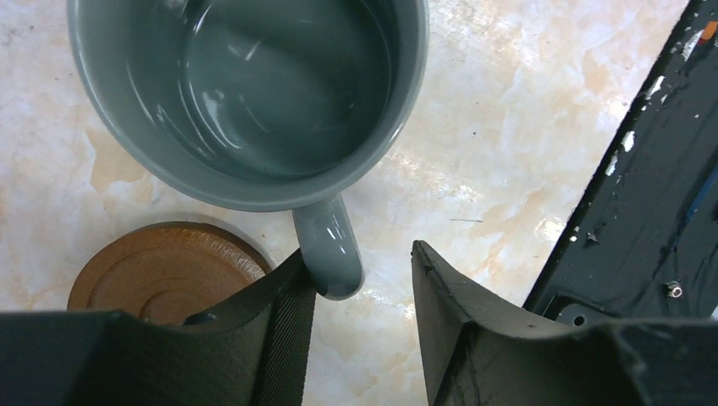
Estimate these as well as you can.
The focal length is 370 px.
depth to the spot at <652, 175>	21.4 centimetres
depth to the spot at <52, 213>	18.4 centimetres
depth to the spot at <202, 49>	15.9 centimetres
